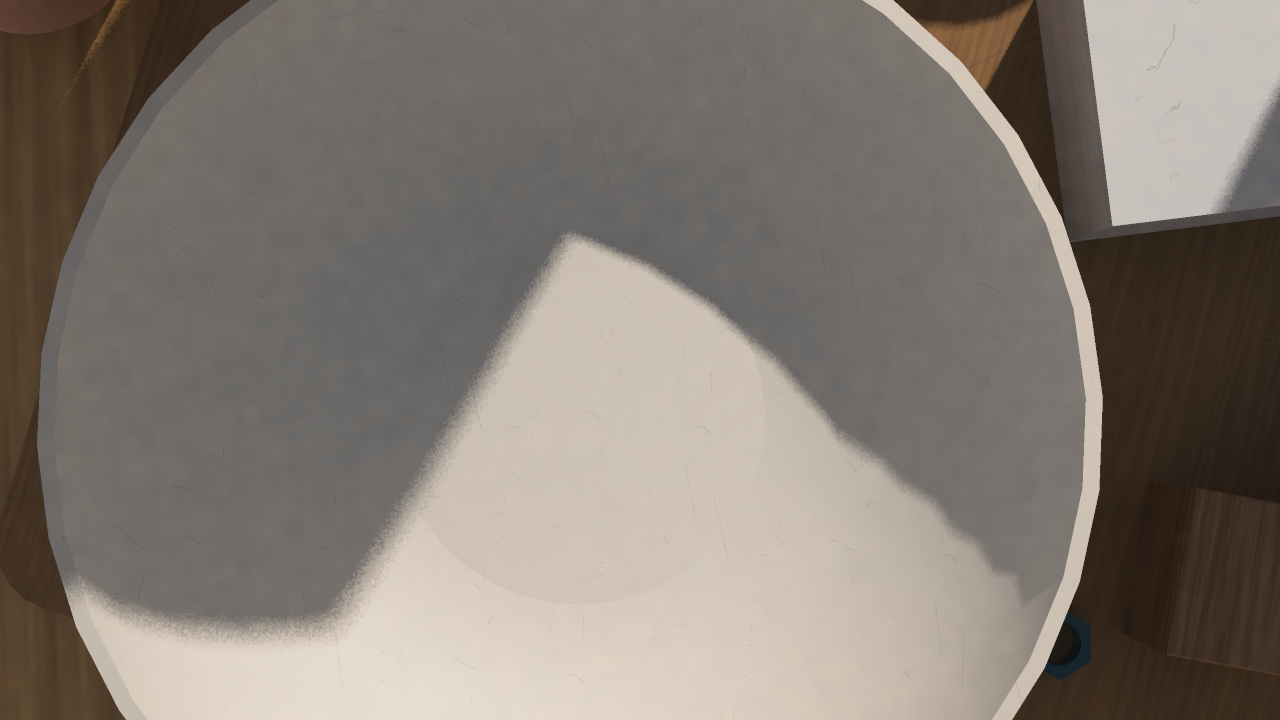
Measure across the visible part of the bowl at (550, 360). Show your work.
Real size: about 18.7 cm
Edge pixels: (41, 360), (1097, 360)
Apparent size = 1097 - 41 = 1056 px
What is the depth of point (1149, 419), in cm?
38.0
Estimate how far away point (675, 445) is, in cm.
37.5
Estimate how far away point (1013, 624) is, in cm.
33.6
